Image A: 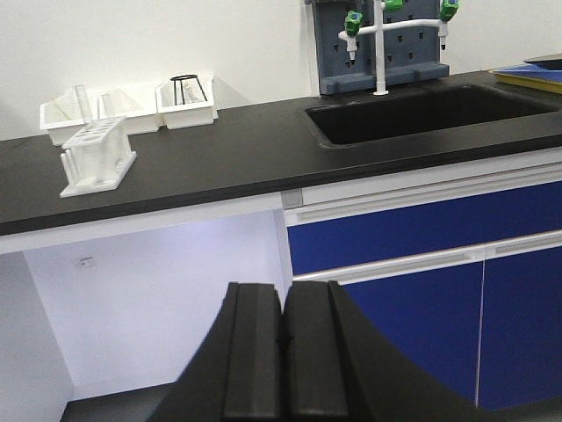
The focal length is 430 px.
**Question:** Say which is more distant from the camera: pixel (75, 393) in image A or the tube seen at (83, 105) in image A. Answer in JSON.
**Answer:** {"answer": "pixel (75, 393) in image A"}

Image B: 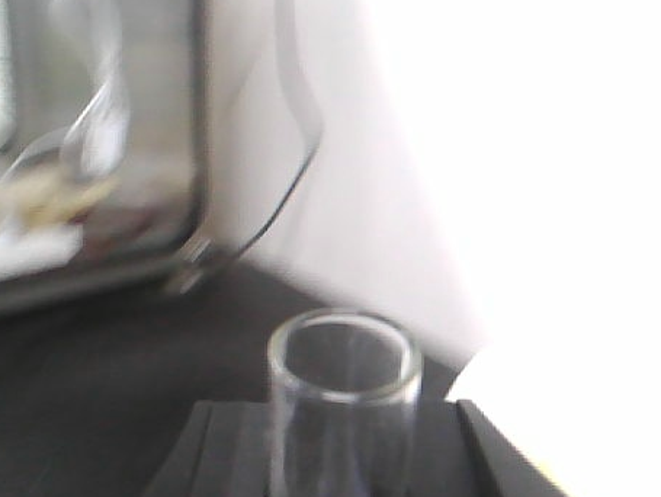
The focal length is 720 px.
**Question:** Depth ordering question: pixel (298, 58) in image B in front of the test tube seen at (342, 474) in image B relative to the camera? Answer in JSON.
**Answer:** {"answer": false}

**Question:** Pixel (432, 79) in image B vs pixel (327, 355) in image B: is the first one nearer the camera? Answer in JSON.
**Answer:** {"answer": false}

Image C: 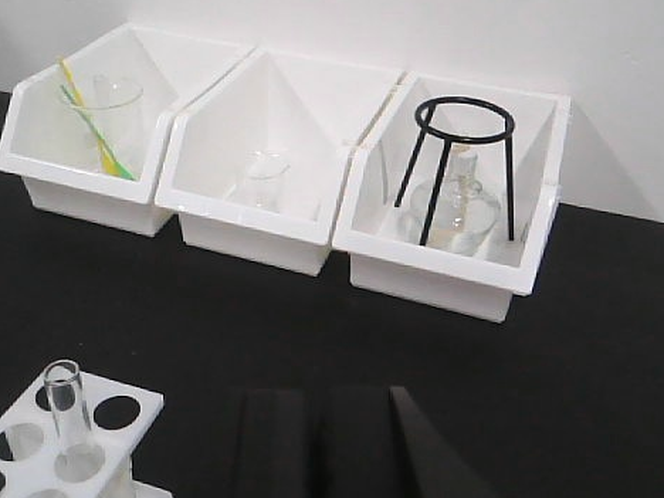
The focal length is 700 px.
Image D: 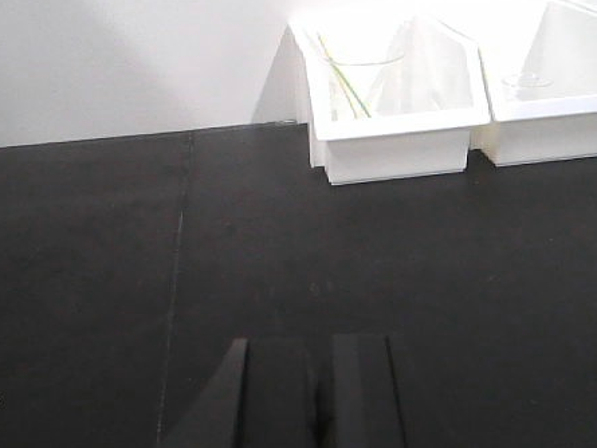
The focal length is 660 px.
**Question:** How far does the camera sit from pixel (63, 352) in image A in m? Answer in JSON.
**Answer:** {"answer_m": 1.30}

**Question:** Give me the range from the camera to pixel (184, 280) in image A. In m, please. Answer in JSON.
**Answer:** {"answer_m": 1.26}

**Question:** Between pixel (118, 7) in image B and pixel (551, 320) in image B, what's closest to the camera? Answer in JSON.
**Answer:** {"answer": "pixel (551, 320) in image B"}

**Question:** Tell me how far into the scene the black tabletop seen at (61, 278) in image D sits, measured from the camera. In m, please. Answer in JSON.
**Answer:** {"answer_m": 0.51}

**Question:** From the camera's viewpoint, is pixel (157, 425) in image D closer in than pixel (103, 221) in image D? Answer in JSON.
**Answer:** {"answer": true}

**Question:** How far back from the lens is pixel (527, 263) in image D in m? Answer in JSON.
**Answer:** {"answer_m": 0.48}

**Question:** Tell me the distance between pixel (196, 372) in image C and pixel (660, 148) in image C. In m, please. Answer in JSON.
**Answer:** {"answer_m": 0.48}

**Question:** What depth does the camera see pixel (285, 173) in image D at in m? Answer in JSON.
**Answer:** {"answer_m": 0.66}

